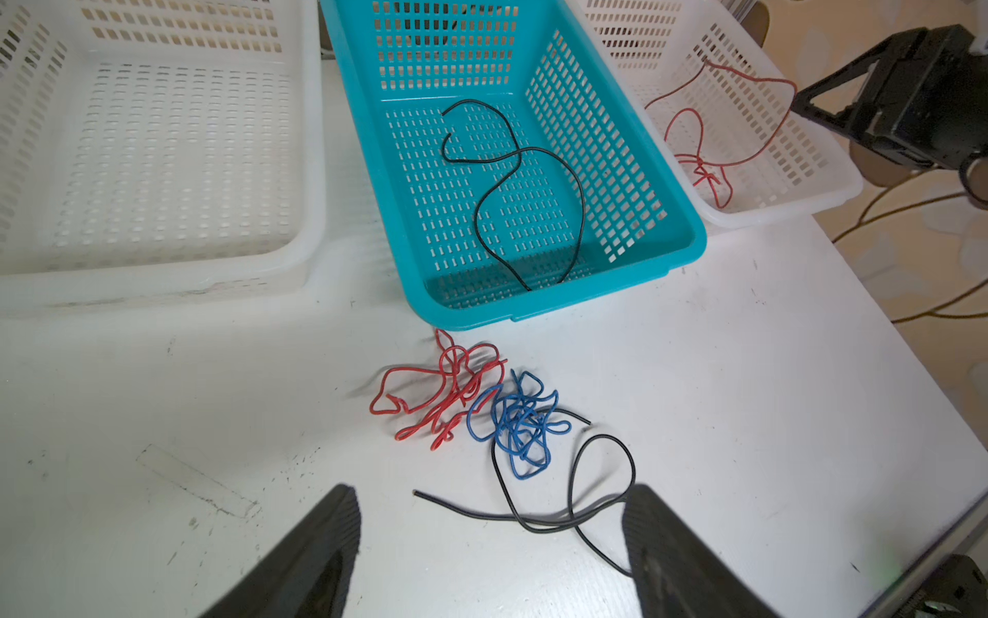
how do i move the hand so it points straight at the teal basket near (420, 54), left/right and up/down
Left: 8.3 centimeters and up: 15.2 centimeters
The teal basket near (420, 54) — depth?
39.2 centimeters
